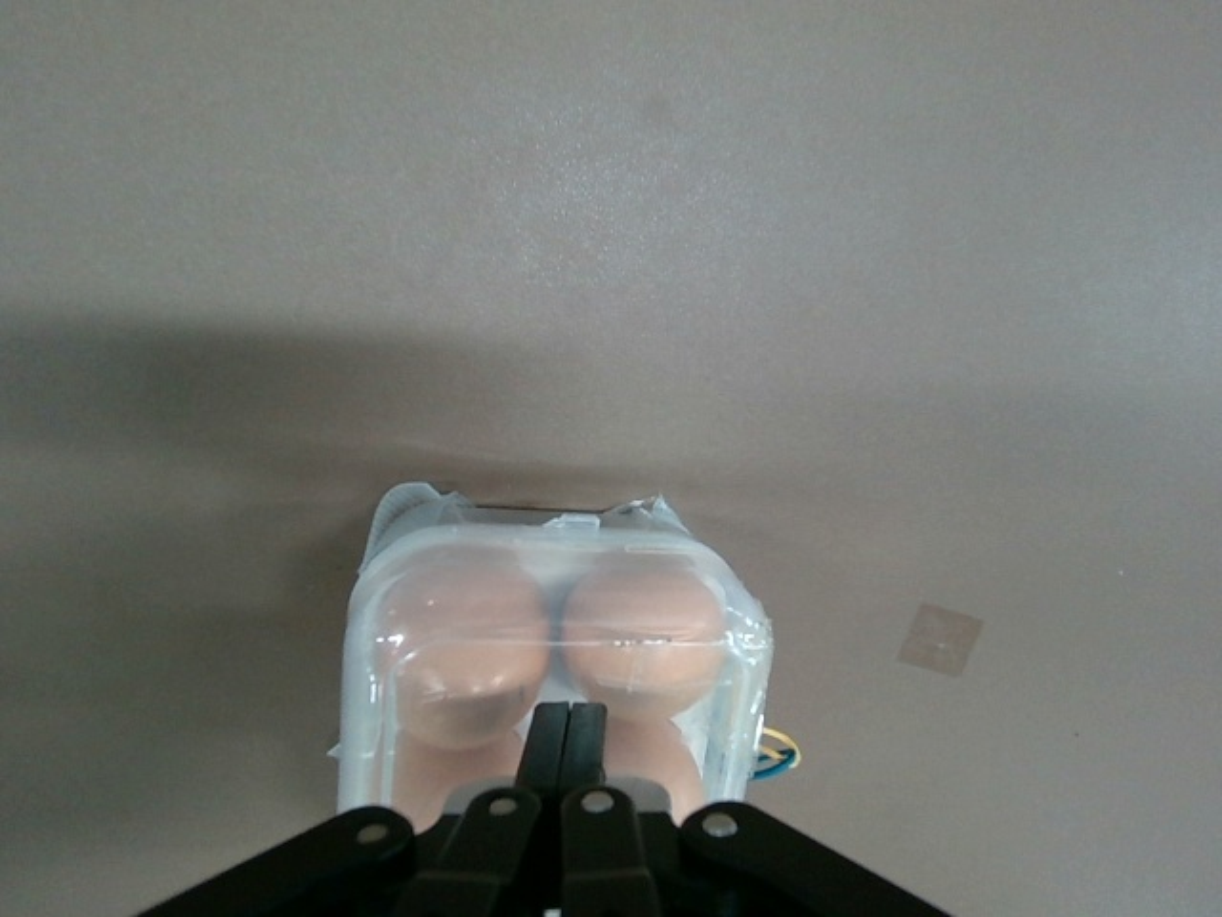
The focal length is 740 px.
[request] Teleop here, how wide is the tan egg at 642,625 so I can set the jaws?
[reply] Around 3.8 cm.
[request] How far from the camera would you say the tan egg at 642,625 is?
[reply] Around 17.7 cm.
